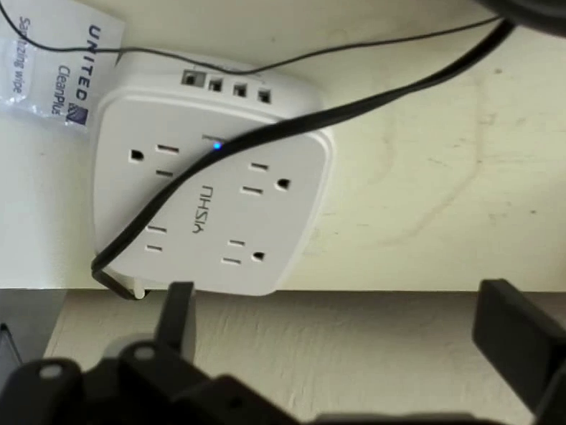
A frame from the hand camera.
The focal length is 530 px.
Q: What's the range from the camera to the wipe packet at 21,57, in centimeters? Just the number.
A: 22.7
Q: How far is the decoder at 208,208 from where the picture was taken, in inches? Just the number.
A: 11.1
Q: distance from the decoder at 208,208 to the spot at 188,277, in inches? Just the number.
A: 2.3
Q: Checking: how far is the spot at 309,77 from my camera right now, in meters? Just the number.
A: 0.238
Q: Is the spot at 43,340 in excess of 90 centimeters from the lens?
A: Yes.
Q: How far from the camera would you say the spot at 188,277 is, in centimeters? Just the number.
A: 32.0
